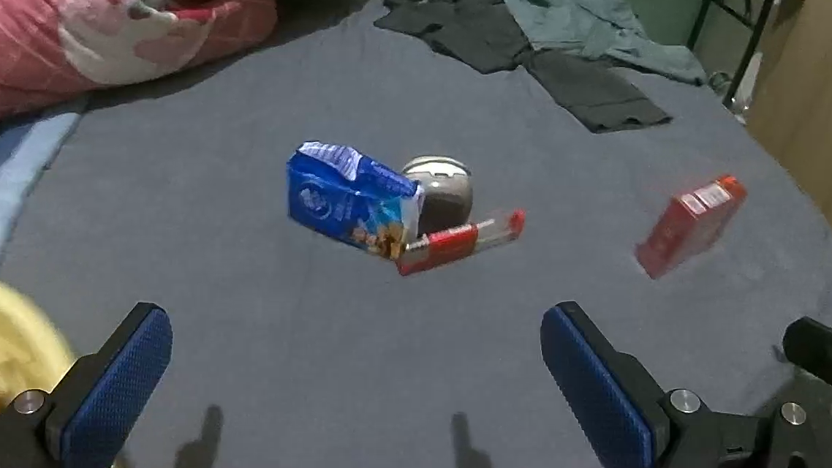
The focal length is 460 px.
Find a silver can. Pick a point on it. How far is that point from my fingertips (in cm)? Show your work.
Where the fingertips would meet: pixel (363, 290), depth ~ 13.1 cm
Silver can: pixel (442, 188), depth ~ 29.3 cm
Forward = object depth - fingertip depth = 29.3 - 13.1 = 16.2 cm
Right of the fingertips ~ 5.1 cm
Down from the fingertips ~ -2.3 cm
Distance = sqrt(forward**2 + right**2 + down**2) = sqrt(16.2**2 + 5.1**2 + (-2.3)**2) = 17.1 cm
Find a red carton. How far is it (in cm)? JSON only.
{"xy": [691, 225], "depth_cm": 25.7}
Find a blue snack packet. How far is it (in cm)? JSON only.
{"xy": [347, 201], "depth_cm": 27.2}
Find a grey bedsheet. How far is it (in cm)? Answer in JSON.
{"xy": [336, 349], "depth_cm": 23.8}
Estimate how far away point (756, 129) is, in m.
1.469
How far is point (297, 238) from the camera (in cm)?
29.4
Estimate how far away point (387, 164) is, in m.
0.358
